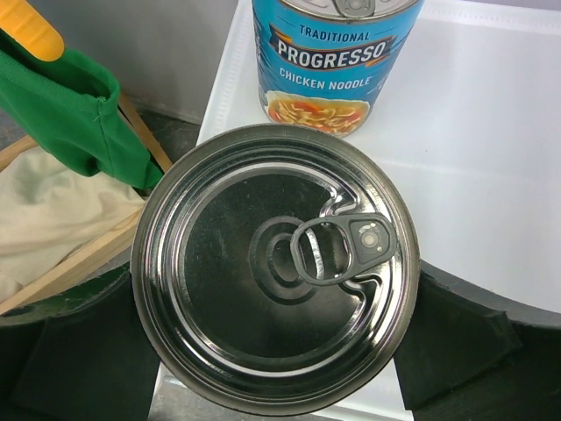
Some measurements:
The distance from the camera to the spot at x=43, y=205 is 47.3 centimetres.
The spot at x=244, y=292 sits 10.1 centimetres from the camera.
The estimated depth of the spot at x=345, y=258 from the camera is 10.0 centimetres.
